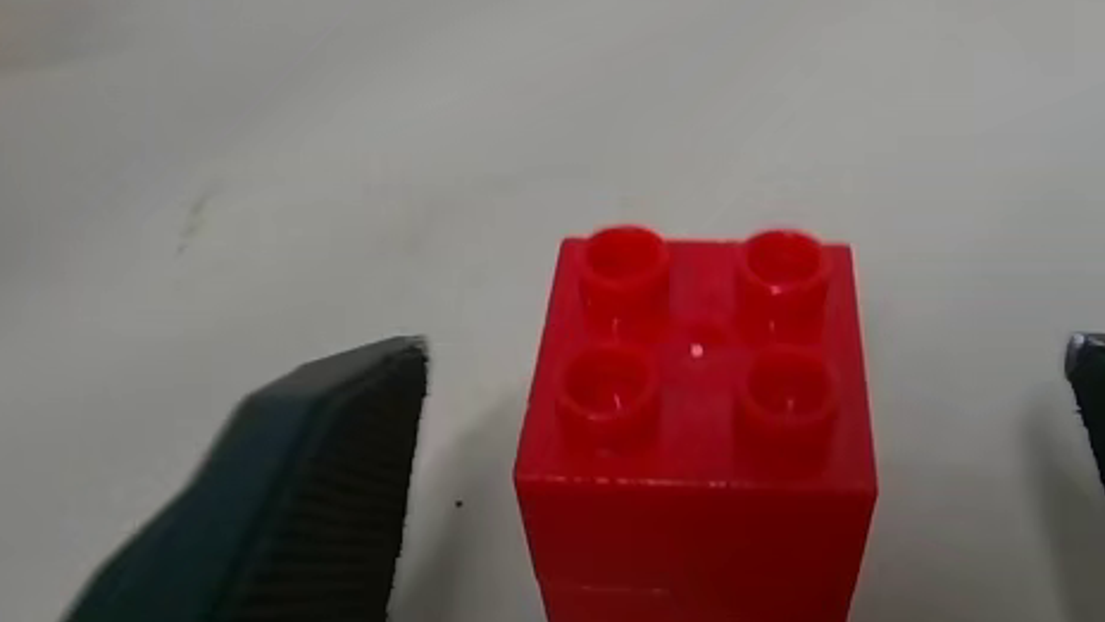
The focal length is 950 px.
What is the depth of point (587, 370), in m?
0.087
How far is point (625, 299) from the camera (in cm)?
9.2
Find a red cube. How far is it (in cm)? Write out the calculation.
Position in the image: (701, 444)
Opposite edges: (520, 447), (873, 457)
Span in the image = sqrt((873 - 520)^2 + (457 - 447)^2) = 353 px
Actual span ≈ 3.1 cm
Depth = focal length * actual span / span in the image = 950 * 3.1 / 353 = 8.3 cm
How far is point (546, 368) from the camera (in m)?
0.091
